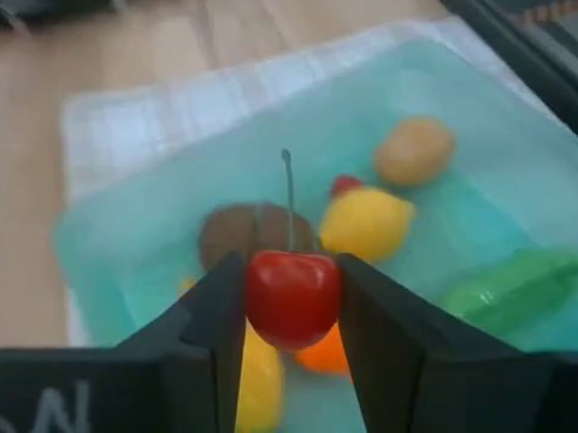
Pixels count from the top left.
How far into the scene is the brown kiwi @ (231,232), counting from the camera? 0.207 m
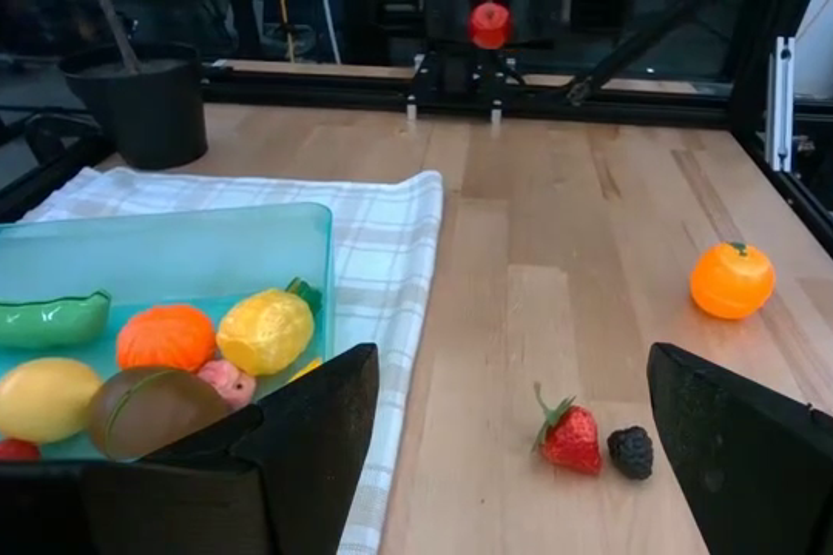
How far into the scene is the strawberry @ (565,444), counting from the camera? 0.259 m
